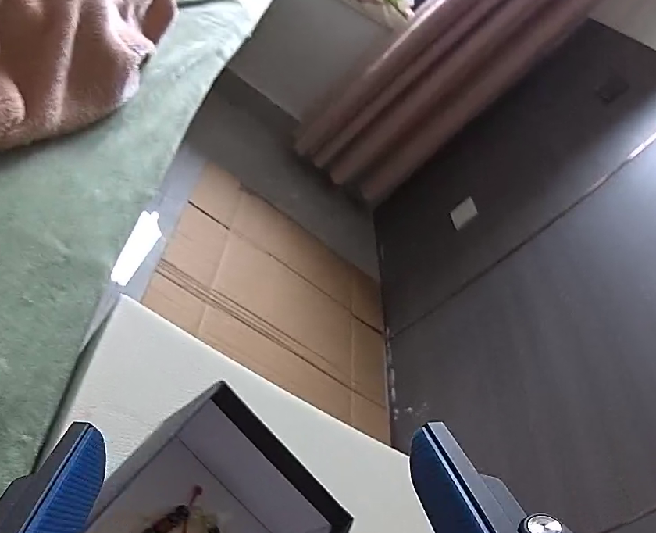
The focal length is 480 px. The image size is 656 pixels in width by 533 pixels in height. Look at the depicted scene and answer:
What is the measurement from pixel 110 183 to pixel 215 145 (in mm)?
1112

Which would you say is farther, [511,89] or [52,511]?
[511,89]

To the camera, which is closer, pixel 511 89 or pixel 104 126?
pixel 104 126

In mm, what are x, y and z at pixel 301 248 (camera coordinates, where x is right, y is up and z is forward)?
(-76, 50, 1368)

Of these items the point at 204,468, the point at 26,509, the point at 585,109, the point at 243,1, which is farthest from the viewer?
the point at 585,109

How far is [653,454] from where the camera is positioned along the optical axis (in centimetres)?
62.4

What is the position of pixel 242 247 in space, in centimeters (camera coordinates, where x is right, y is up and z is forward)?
(-21.2, 4.8, 118.6)

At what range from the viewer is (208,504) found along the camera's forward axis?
23.3 centimetres

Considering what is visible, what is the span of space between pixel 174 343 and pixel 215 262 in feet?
2.637

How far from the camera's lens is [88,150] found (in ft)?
1.091

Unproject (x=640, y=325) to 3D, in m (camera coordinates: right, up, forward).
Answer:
(0.610, -0.099, 0.782)

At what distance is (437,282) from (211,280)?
2.170 feet

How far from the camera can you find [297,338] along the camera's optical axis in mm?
1115

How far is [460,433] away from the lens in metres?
0.986

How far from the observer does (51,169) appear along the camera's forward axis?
0.292 m

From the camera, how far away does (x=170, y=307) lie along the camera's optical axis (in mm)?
896

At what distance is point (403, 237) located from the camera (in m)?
1.637

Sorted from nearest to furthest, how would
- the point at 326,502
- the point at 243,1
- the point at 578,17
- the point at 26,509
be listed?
1. the point at 26,509
2. the point at 326,502
3. the point at 243,1
4. the point at 578,17

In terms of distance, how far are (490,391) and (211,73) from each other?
0.835 metres

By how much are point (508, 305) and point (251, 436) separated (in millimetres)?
991

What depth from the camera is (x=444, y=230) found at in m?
1.472

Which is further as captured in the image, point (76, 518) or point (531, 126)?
point (531, 126)

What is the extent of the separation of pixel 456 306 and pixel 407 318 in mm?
179
